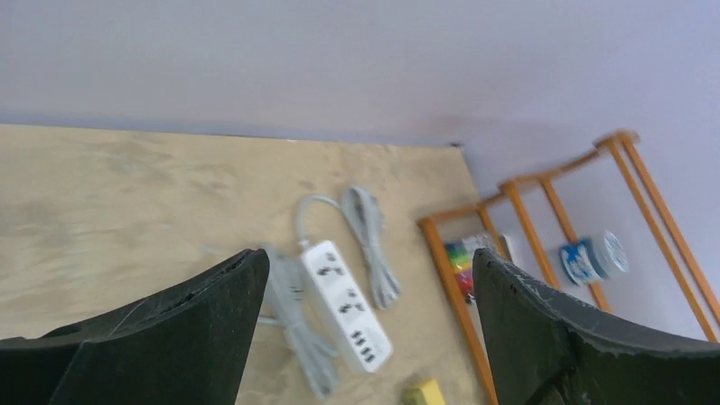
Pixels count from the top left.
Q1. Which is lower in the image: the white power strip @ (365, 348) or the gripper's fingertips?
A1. The white power strip @ (365, 348)

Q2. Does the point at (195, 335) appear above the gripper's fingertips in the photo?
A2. No

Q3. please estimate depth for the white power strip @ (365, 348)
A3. Approx. 44.6 cm

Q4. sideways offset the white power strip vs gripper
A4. Left by 1.9 cm

